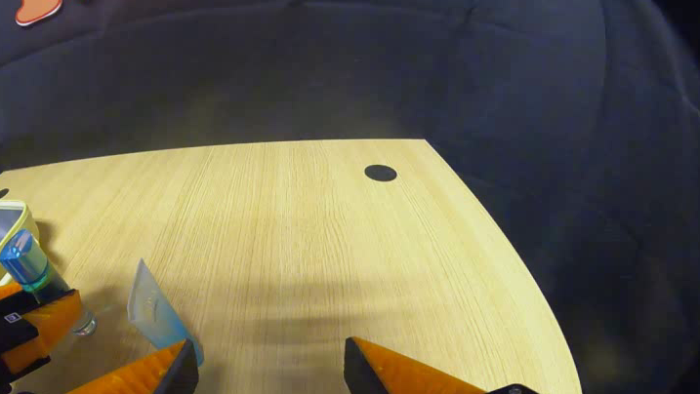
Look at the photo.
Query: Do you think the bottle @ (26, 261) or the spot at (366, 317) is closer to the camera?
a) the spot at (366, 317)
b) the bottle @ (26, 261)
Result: b
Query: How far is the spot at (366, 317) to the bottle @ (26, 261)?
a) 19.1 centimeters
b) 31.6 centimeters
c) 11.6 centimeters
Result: b
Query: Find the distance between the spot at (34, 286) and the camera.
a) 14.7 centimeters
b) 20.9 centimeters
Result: a
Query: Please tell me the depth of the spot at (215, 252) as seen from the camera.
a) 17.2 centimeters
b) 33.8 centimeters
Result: b
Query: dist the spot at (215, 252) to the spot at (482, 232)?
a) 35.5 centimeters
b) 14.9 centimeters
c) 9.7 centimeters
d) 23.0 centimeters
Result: a
